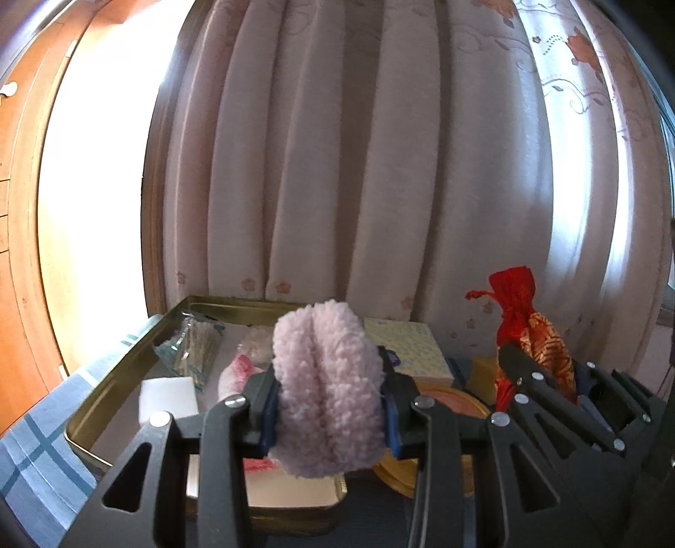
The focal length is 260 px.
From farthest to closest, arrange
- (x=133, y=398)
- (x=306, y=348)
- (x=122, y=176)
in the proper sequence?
(x=122, y=176) > (x=133, y=398) > (x=306, y=348)

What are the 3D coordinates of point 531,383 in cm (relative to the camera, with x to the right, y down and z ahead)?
(9.8, 4.6, 9.1)

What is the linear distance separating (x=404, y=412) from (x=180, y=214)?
32.5 cm

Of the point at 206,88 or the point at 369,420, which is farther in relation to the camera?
the point at 206,88

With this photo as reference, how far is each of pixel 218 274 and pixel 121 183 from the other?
304 mm

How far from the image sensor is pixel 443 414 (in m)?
0.069

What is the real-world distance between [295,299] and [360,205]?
0.149m

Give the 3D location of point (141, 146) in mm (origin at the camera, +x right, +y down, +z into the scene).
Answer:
(-337, -253, 317)

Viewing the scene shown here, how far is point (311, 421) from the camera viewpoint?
0.077 meters

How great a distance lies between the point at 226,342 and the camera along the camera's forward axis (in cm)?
30.2

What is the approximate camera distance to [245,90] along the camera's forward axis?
228 mm

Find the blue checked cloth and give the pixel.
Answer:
[38,447]

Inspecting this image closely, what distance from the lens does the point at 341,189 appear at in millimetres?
287

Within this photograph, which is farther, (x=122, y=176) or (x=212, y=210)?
(x=122, y=176)

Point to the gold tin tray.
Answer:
[106, 392]

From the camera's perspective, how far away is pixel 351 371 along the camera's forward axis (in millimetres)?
85

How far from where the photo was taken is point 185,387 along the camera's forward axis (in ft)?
0.609

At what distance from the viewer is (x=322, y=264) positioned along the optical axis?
1.048 feet

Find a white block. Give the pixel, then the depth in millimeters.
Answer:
(169,396), 169 millimeters

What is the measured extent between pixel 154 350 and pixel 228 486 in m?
0.255
